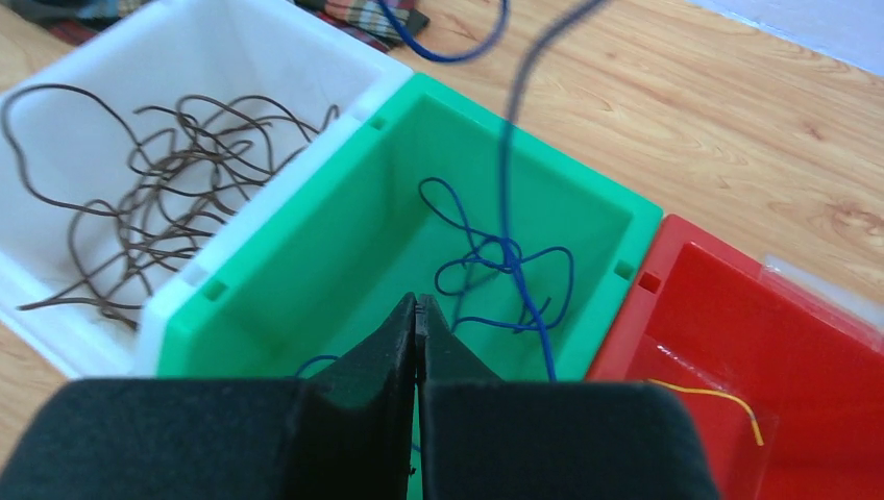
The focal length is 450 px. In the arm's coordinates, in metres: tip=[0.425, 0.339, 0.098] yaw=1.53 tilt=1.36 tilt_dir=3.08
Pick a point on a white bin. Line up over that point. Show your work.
White bin: at (225, 49)
Going straight down, the gripper lands at: (412, 362)
Error right in the image ≈ -0.101 m
Error up in the image ≈ 0.142 m
Image right, in the arm's axes = (cos(yaw), sin(yaw)) = (cos(1.53), sin(1.53)) = (0.041, 0.999)
Image up, in the arm's axes = (-sin(yaw), cos(yaw)) = (-0.999, 0.041)
Move = error right × image right + error up × image up = -0.101 × (0.041, 0.999) + 0.142 × (-0.999, 0.041) = (-0.146, -0.095) m
Target = tip + move = (0.425, 0.339) + (-0.146, -0.095) = (0.279, 0.244) m
Length of the move = √((-0.146)² + (-0.095)²) = 0.174 m
Already lined up (within 0.02 m)? 0.174 ≥ 0.02, so no
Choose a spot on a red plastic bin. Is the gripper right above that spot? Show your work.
Red plastic bin: at (719, 328)
Going straight down, the gripper lands at: (412, 362)
Error right in the image ≈ 0.132 m
Error up in the image ≈ 0.007 m
Image right, in the arm's axes = (cos(yaw), sin(yaw)) = (cos(1.53), sin(1.53)) = (0.041, 0.999)
Image up, in the arm's axes = (-sin(yaw), cos(yaw)) = (-0.999, 0.041)
Move = error right × image right + error up × image up = 0.132 × (0.041, 0.999) + 0.007 × (-0.999, 0.041) = (-0.002, 0.132) m
Target = tip + move = (0.425, 0.339) + (-0.002, 0.132) = (0.423, 0.471) m
Length of the move = √((-0.002)² + 0.132²) = 0.132 m
Lined up (within 0.02 m)? 0.132 ≥ 0.02, so no
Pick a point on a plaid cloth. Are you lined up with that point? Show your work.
Plaid cloth: at (75, 20)
Going straight down, the gripper lands at: (412, 362)
Error right in the image ≈ -0.224 m
Error up in the image ≈ 0.211 m
Image right, in the arm's axes = (cos(yaw), sin(yaw)) = (cos(1.53), sin(1.53)) = (0.041, 0.999)
Image up, in the arm's axes = (-sin(yaw), cos(yaw)) = (-0.999, 0.041)
Move = error right × image right + error up × image up = -0.224 × (0.041, 0.999) + 0.211 × (-0.999, 0.041) = (-0.220, -0.215) m
Target = tip + move = (0.425, 0.339) + (-0.220, -0.215) = (0.205, 0.124) m
Length of the move = √((-0.220)² + (-0.215)²) = 0.308 m
Lined up (within 0.02 m)? 0.308 ≥ 0.02, so no
